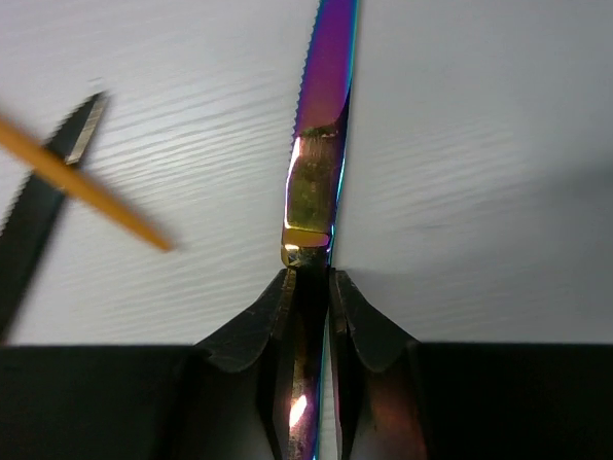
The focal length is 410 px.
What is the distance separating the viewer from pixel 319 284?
5.73 inches

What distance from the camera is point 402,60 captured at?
14.1 centimetres

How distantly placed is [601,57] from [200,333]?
0.574 ft

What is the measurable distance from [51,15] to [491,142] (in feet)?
0.55

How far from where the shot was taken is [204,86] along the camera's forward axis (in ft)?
0.48

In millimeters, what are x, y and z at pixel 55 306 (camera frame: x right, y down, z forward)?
(-99, 30, 160)

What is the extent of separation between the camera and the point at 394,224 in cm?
14.7

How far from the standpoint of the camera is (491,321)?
148 millimetres

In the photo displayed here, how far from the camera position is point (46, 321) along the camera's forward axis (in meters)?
0.16

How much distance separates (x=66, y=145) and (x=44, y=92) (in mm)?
22

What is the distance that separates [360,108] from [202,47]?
0.203ft

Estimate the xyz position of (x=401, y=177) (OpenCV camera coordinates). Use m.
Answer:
(0.034, -0.019, 0.145)

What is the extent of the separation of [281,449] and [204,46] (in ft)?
0.43

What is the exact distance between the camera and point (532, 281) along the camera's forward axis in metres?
0.14

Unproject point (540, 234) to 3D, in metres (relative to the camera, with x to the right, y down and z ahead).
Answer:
(0.084, 0.001, 0.143)

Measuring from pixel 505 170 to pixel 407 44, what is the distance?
0.06m

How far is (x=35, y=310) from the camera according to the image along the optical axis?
160 mm

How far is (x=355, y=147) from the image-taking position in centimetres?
14.5
